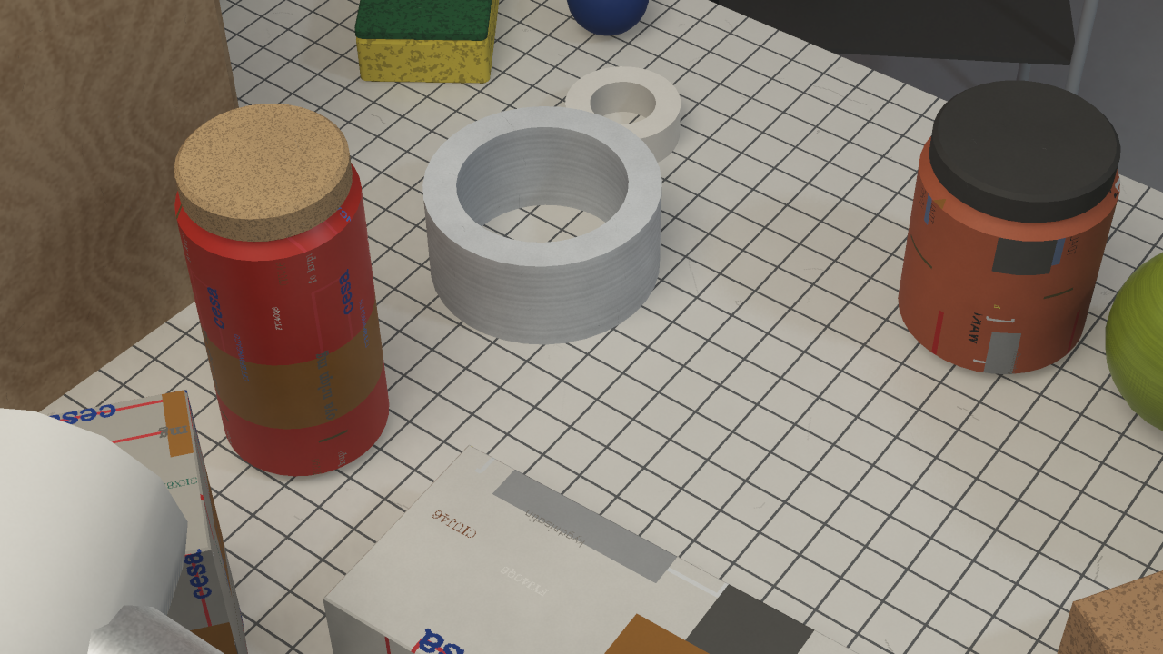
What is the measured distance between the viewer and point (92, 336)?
31.68 inches

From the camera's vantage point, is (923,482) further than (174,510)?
Yes

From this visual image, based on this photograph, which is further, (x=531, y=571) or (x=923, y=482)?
(x=923, y=482)

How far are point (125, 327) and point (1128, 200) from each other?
1.526 ft

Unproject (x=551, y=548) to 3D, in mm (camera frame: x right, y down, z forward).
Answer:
(-11, 82, 700)

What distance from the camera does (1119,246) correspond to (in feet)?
2.838

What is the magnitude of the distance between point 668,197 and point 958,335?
16.6cm

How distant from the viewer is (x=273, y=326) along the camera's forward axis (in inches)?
27.73

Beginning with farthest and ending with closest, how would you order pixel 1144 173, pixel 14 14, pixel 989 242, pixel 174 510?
1. pixel 1144 173
2. pixel 989 242
3. pixel 14 14
4. pixel 174 510

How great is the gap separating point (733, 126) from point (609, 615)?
0.327m

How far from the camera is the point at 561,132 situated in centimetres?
85.5

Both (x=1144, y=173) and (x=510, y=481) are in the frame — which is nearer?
(x=510, y=481)

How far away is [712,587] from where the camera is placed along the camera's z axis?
68.7 centimetres

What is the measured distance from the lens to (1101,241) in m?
0.767

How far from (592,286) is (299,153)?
16.6 cm

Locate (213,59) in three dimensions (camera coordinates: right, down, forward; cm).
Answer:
(-15.3, -11.1, 78.0)

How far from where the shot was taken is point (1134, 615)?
671 mm

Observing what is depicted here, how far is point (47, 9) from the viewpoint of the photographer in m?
0.699

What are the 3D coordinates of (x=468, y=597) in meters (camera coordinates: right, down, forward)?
(-0.041, 0.098, 0.685)

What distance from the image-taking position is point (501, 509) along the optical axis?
713 millimetres

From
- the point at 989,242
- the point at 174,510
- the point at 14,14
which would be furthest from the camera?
the point at 989,242

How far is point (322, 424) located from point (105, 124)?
0.148m

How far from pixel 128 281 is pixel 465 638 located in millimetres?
241
